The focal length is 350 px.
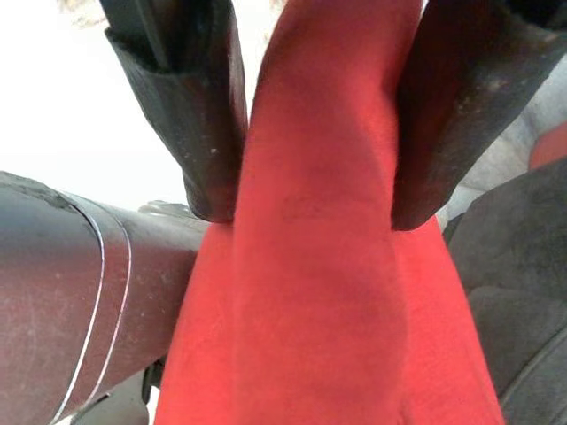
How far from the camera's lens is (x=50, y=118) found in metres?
0.595

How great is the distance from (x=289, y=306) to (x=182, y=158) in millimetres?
32

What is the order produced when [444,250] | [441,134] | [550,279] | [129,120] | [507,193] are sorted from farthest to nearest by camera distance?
[129,120], [507,193], [550,279], [444,250], [441,134]

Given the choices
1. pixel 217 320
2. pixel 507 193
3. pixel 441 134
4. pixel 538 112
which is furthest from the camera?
pixel 538 112

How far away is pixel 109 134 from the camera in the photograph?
0.597 metres

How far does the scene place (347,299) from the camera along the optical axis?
5.5 centimetres

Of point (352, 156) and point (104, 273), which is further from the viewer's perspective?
point (104, 273)

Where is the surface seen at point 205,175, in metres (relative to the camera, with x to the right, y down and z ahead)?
(-0.015, -0.008, 0.065)

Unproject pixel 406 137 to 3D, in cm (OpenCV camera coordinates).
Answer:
(2.1, -1.4, 6.1)

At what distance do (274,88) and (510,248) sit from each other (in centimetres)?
46.8

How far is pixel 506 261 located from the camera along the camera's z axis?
42.5 centimetres

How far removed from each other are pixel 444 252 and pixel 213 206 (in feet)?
0.226

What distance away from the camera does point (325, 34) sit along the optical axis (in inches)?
2.51

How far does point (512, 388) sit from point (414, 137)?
355mm

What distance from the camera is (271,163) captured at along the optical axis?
59 millimetres

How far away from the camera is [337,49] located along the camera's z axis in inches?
2.49

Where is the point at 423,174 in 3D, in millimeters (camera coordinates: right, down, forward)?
(25, -8, 64)

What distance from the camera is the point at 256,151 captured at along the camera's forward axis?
0.060 meters

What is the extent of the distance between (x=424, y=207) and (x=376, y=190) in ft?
0.078

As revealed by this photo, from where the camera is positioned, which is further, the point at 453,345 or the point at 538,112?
the point at 538,112

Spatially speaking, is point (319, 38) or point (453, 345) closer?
point (319, 38)

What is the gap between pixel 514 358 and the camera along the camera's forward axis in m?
0.325

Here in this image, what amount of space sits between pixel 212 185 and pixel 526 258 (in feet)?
1.442
